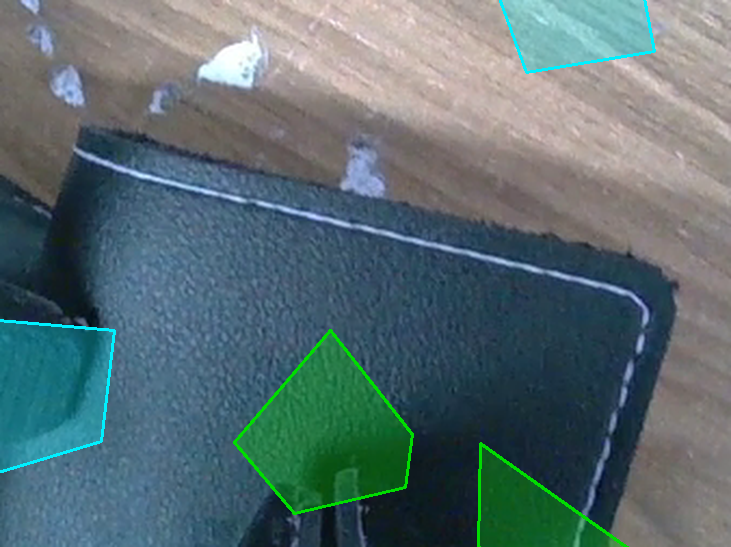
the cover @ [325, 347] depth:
4 in
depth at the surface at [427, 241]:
4 in
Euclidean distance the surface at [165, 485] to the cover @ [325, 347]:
1 in
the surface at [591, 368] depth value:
4 in
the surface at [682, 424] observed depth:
4 in
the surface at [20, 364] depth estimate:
4 in
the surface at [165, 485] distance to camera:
4 in
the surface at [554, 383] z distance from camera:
4 in
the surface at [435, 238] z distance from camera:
4 in
